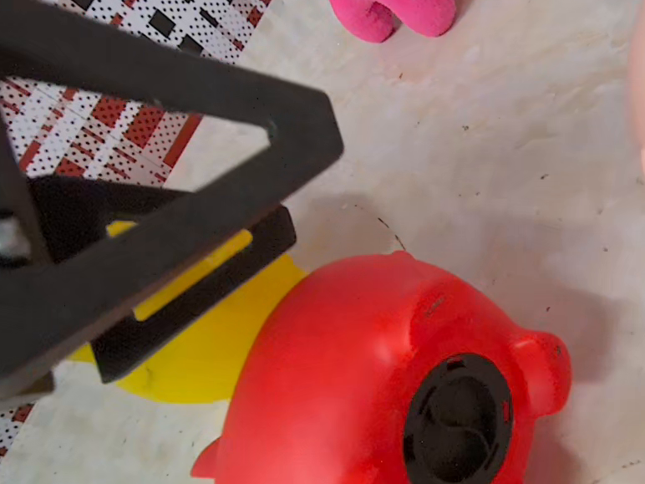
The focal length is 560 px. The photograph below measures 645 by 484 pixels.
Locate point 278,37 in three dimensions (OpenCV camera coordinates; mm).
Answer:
(-35, -196, 634)

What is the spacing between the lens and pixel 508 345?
6.51 inches

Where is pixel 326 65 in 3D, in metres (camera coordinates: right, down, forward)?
(0.010, -0.141, 0.517)

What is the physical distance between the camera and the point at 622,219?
0.725 feet

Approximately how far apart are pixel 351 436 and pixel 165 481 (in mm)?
292

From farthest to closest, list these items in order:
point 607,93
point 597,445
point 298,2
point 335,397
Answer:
point 298,2 > point 607,93 > point 597,445 > point 335,397

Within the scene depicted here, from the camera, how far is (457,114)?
1.136 ft

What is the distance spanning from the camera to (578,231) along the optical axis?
0.236 meters

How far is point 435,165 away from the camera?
0.338 metres

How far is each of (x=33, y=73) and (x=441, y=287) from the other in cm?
10.1

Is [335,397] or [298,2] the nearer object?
[335,397]

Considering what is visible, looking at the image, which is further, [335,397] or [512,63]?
[512,63]

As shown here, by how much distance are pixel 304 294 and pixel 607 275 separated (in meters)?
0.126

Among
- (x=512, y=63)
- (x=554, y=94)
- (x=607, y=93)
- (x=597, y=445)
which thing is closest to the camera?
(x=597, y=445)

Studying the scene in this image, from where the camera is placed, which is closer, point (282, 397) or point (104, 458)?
point (282, 397)

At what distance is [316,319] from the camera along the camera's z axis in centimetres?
16.9

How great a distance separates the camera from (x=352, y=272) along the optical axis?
7.16 inches

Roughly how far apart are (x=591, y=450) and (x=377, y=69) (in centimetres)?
32.9

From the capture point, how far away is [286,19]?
2.115 ft

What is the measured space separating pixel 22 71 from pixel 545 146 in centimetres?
23.0

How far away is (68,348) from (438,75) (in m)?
0.323

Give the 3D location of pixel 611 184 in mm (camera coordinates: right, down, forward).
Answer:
(131, -26, 235)

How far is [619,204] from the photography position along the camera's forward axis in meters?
0.226
